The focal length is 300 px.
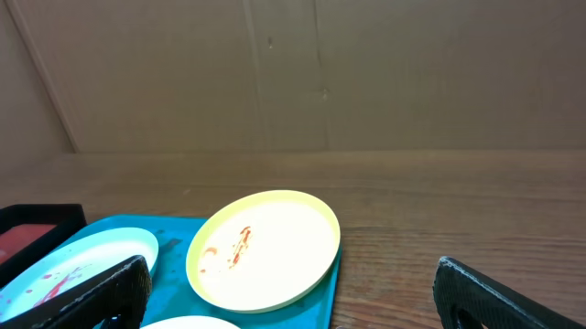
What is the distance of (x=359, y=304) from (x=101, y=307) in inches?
10.62

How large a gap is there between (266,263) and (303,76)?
39.6 centimetres

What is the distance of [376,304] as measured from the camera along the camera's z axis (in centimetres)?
29.0

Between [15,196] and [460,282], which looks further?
[15,196]

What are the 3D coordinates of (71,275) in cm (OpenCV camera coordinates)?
(-29.0, 14.9, 39.0)

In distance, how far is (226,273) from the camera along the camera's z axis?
13.58 inches

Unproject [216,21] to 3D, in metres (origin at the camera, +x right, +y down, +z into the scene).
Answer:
(-0.154, -0.297, 0.617)

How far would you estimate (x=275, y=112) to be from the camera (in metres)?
0.661

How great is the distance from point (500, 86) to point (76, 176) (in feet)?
3.119

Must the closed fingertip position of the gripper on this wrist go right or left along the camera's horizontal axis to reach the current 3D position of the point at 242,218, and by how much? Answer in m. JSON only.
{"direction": "left", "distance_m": 0.068}

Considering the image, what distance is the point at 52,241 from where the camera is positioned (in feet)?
1.415

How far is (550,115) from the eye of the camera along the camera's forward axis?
499 mm

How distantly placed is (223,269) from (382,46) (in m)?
0.459

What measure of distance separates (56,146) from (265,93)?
759mm

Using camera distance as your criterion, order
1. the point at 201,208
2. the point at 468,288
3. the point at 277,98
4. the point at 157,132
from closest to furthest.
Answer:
the point at 468,288 → the point at 201,208 → the point at 277,98 → the point at 157,132

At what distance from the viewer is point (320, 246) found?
13.84 inches

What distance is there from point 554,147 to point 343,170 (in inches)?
14.50

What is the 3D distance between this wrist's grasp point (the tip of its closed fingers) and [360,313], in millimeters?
230

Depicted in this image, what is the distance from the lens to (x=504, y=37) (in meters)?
0.474

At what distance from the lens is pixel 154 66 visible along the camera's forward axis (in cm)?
71.2

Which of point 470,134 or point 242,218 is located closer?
point 242,218

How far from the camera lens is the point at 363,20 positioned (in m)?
0.530

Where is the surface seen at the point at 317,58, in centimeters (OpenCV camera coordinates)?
(5.3, -20.6, 58.4)

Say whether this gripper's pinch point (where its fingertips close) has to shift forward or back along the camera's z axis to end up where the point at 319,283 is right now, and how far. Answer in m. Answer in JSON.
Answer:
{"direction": "forward", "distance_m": 0.223}

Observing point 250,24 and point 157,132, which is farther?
point 157,132

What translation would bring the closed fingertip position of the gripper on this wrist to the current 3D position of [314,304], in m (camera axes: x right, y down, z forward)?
(0.024, 0.107, 0.202)

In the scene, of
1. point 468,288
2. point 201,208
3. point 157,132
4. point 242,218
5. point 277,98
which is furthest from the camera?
point 157,132
